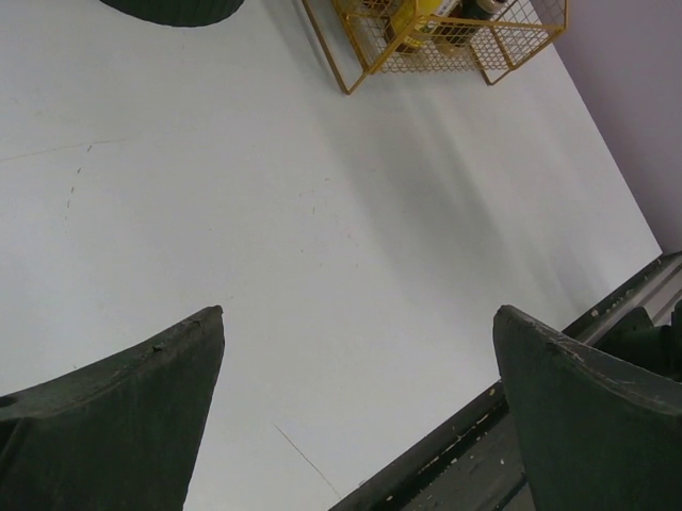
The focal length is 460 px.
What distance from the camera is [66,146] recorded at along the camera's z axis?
326mm

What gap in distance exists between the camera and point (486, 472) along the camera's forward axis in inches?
16.08

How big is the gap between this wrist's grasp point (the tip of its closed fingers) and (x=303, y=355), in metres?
0.22

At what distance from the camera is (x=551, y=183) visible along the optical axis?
0.61 m

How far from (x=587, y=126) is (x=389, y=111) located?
16.36 inches

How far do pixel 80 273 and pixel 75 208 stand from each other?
0.05 meters

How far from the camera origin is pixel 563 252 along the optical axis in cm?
57.7

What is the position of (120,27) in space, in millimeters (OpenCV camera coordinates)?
(-177, -184, 375)

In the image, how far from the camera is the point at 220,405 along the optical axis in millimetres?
321

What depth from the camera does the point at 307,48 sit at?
469mm

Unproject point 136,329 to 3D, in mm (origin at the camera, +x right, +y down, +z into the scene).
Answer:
(-136, 49, 311)

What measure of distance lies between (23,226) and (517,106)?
592 mm

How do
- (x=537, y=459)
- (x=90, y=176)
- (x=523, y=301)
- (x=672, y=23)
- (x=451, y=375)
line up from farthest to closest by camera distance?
1. (x=672, y=23)
2. (x=523, y=301)
3. (x=451, y=375)
4. (x=90, y=176)
5. (x=537, y=459)

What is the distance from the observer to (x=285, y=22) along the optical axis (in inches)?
18.31

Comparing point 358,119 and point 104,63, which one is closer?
point 104,63

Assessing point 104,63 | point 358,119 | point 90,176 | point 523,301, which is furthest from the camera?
point 523,301

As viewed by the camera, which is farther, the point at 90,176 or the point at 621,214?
the point at 621,214

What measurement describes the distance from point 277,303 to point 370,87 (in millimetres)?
269

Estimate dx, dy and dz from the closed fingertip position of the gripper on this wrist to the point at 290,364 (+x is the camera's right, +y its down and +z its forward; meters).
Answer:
(-0.044, 0.065, 0.206)

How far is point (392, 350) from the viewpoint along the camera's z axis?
405 mm

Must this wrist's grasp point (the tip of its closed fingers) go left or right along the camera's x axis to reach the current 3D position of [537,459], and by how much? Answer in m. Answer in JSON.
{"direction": "right", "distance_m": 0.043}

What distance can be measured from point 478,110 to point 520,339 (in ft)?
1.73

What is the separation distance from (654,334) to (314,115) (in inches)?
17.54

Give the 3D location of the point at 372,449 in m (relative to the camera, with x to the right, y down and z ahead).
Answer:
(0.025, 0.156, 0.366)

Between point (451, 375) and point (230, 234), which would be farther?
point (451, 375)

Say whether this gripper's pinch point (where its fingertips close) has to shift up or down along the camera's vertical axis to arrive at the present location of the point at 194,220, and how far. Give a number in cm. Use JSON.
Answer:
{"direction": "up", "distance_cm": 4.6}

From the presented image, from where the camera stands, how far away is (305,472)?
33.4 cm
